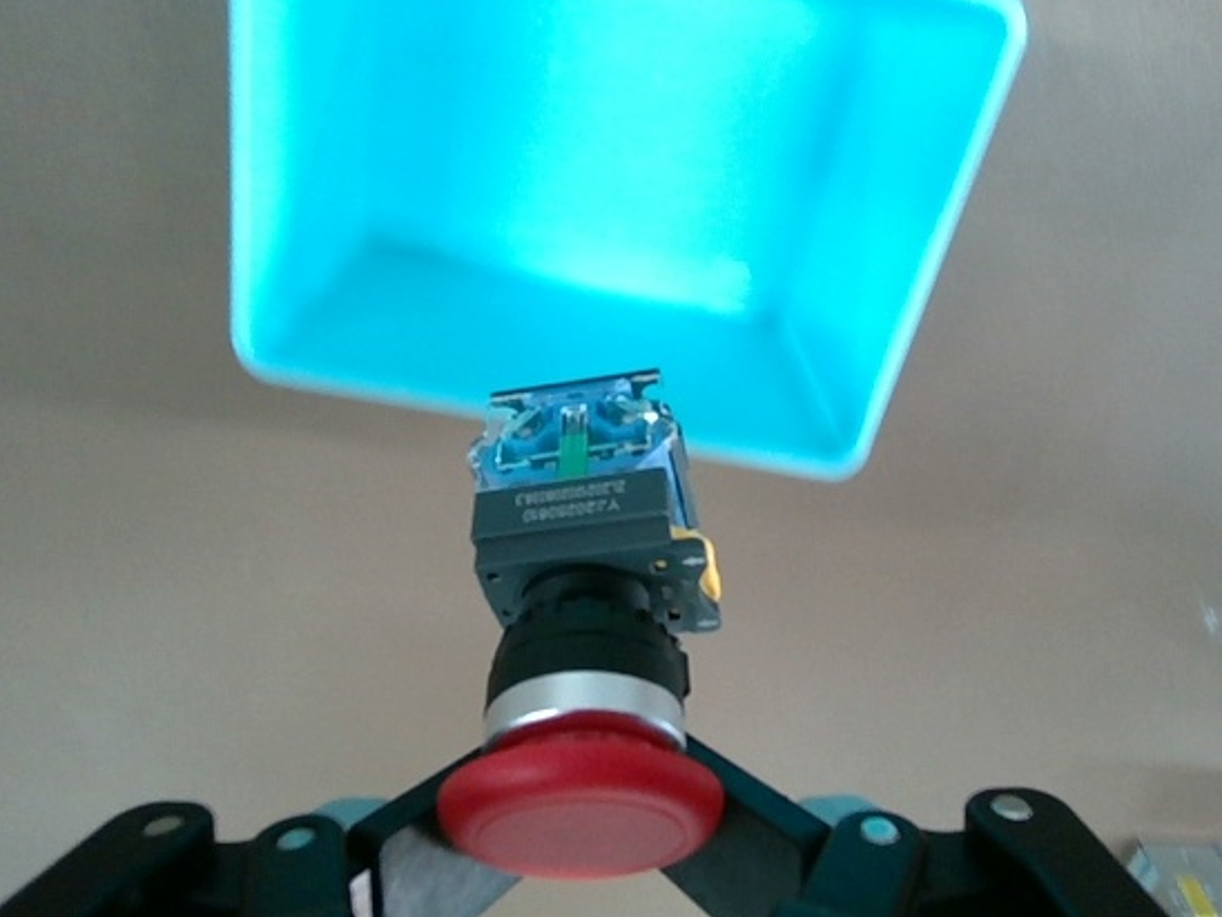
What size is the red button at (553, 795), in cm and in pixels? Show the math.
Real size ≈ 3.6 cm
Edge pixels: (440, 795), (723, 795)
Apparent size = 723 - 440 = 283 px
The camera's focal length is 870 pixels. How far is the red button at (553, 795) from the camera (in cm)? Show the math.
Distance from the camera = focal length * real size / apparent size = 870 * 3.6 / 283 = 11.1 cm
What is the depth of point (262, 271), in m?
0.182
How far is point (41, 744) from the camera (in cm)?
33.5
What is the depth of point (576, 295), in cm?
25.1
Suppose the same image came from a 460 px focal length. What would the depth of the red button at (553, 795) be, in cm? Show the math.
Distance from the camera = focal length * real size / apparent size = 460 * 3.6 / 283 = 5.9 cm
